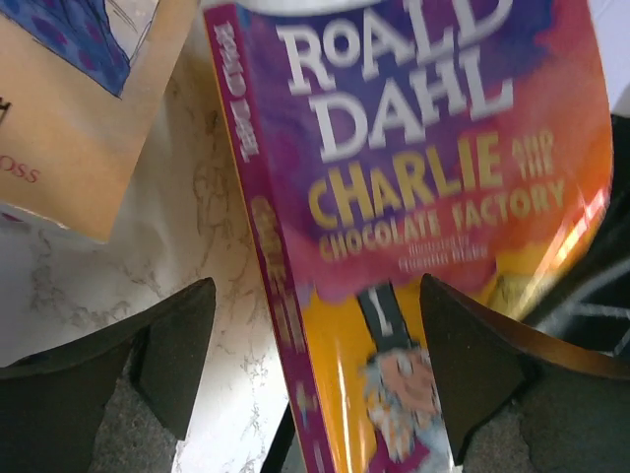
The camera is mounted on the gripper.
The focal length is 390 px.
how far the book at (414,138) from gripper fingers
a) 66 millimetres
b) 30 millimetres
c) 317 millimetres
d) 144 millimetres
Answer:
a
